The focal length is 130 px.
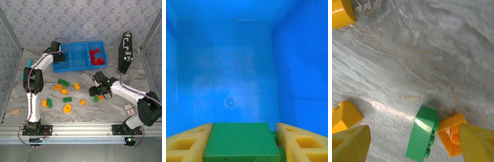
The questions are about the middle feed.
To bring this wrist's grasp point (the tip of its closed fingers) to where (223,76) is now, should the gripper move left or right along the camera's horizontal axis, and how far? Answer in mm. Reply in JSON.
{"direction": "left", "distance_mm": 28}

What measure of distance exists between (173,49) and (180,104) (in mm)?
64

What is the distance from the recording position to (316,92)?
114 millimetres

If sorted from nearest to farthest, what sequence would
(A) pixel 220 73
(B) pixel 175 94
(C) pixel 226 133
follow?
(C) pixel 226 133 → (B) pixel 175 94 → (A) pixel 220 73

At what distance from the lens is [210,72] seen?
0.537 ft

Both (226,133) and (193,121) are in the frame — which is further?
(193,121)

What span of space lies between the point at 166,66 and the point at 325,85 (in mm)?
143

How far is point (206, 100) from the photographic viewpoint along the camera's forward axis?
0.16 m

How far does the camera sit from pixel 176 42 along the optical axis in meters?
0.15

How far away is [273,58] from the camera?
18.2cm

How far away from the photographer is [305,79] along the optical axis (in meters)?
0.13

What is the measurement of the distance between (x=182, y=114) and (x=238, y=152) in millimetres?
113

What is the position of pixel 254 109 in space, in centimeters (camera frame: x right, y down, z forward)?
(0.9, 3.7, 17.0)

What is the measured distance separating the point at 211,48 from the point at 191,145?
0.415 feet

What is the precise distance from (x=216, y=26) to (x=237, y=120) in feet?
0.41

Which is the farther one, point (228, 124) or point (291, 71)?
point (291, 71)

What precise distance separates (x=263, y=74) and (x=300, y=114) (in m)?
0.07

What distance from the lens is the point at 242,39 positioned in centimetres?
17.6

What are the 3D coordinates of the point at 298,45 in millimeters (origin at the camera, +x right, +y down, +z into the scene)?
(52, -36, 136)

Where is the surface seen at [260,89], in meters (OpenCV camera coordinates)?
(0.017, 0.011, 0.174)

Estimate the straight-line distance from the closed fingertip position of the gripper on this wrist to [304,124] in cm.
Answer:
7.0

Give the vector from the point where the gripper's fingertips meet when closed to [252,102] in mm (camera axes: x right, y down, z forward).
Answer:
(8, -7, 78)

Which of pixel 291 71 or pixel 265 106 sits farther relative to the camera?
pixel 265 106

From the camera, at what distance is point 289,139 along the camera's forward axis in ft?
0.22

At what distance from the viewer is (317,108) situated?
11.4cm

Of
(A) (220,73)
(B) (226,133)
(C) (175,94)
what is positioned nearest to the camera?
(B) (226,133)

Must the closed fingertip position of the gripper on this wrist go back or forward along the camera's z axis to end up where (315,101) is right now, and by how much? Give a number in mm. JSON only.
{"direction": "forward", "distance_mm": 23}
